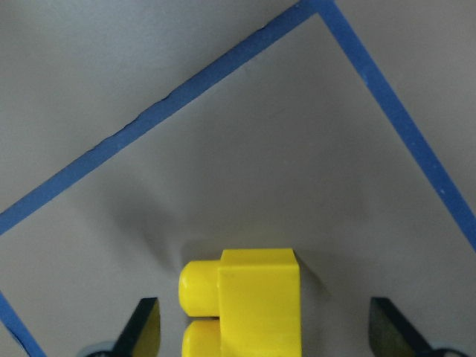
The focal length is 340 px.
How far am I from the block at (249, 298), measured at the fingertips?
0.9 cm
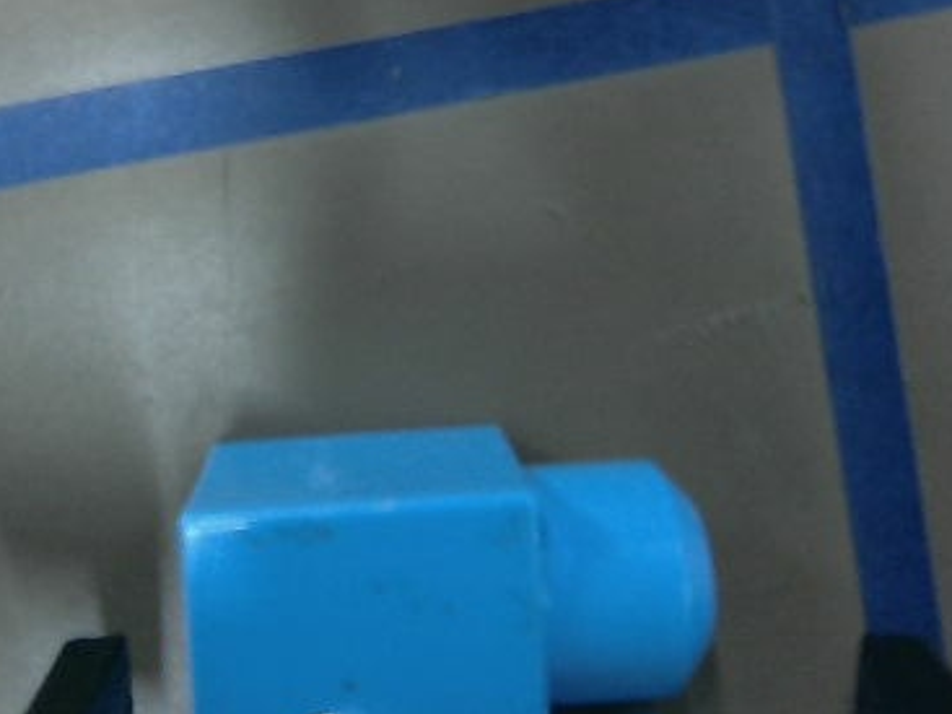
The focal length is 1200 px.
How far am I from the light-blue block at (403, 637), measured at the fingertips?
3.8 cm
